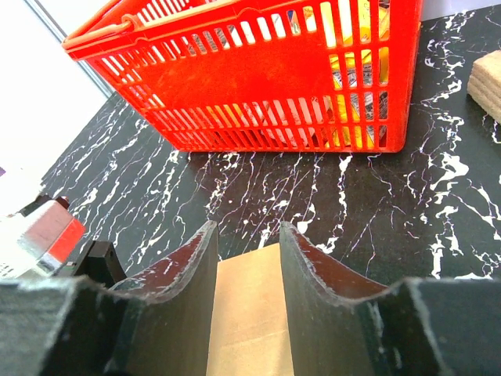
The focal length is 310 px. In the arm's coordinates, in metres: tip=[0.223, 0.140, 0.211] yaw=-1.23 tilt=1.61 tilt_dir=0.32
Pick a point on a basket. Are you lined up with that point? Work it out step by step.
Basket: pixel (225, 74)
Where the gripper would land if it went straight down: (336, 345)
Error right in the image ≈ -0.046 m
Error up in the image ≈ 0.256 m
Image right, in the arm's axes = (cos(yaw), sin(yaw)) = (cos(-1.23), sin(-1.23)) = (0.334, -0.942)
Image up, in the arm's axes = (-sin(yaw), cos(yaw)) = (0.942, 0.334)
Move = error right × image right + error up × image up = -0.046 × (0.334, -0.942) + 0.256 × (0.942, 0.334) = (0.226, 0.129) m
New position = tip + move = (0.223, 0.140) + (0.226, 0.129) = (0.449, 0.269) m
Distance to move = √(0.226² + 0.129²) = 0.260 m
Lined up (within 0.02 m)? 0.260 ≥ 0.02, so no
